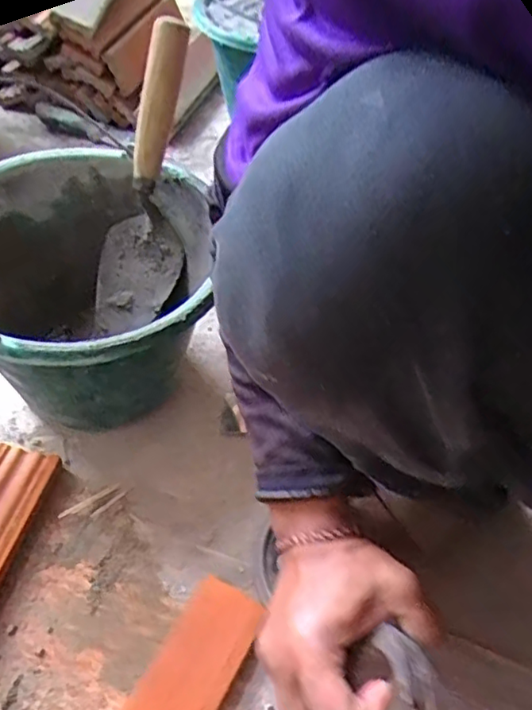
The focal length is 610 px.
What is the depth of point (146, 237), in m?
0.545
